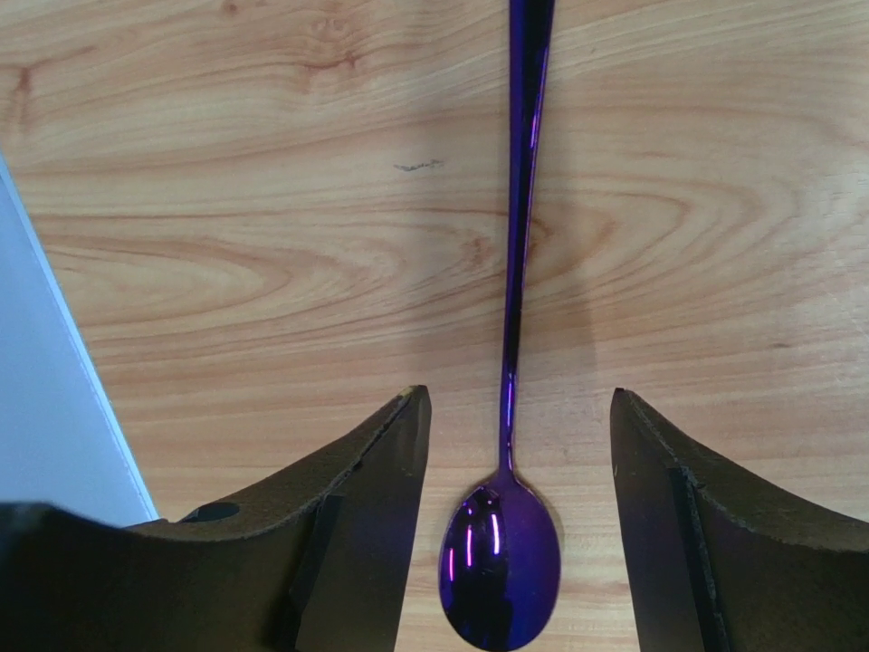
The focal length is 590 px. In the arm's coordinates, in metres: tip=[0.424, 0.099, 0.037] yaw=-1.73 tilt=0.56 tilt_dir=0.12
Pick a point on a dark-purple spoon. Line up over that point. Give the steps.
Dark-purple spoon: pixel (518, 313)
Going straight down, the gripper lands at: (534, 367)
Offset right in the picture ≈ -0.005 m
Offset up in the picture ≈ 0.017 m
Picture right, in the arm's axes = (cos(yaw), sin(yaw)) = (cos(-1.73), sin(-1.73)) = (-0.159, -0.987)
Picture up, in the arm's axes = (-sin(yaw), cos(yaw)) = (0.987, -0.159)
Move = offset right · picture right + offset up · picture up = -0.005 · (-0.159, -0.987) + 0.017 · (0.987, -0.159) = (0.018, 0.002) m
Target = tip + move = (0.424, 0.099) + (0.018, 0.002) = (0.442, 0.101) m
Distance to move = √(0.018² + 0.002²) = 0.018 m
Already lined up (within 0.02 m)? 0.018 < 0.02, so yes
